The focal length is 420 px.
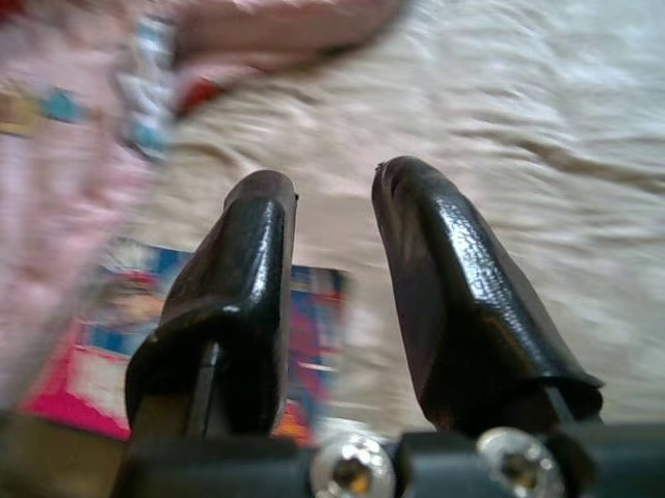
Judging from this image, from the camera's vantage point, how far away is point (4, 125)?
0.421 meters

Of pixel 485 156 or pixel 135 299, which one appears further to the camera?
pixel 485 156

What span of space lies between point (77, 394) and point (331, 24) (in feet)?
1.595

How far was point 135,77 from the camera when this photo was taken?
0.445 m

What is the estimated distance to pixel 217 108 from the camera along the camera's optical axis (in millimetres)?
497

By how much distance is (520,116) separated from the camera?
1.467 ft

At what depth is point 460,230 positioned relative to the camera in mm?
68

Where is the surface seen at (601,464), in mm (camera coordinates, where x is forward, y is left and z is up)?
(53, -35, -28)

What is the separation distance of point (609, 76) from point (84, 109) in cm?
58.7

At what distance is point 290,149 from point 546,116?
27.7 cm

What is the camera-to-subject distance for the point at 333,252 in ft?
1.174

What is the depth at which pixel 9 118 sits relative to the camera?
1.392 ft

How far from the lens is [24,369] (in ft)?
1.030

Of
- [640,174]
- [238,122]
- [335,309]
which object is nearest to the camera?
[335,309]

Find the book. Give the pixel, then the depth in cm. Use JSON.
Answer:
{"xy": [105, 310], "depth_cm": 32.9}

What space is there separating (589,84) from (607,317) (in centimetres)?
30.3

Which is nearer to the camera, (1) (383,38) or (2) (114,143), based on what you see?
(2) (114,143)

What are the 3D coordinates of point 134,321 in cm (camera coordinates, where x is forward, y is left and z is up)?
(32.2, 15.3, -5.7)
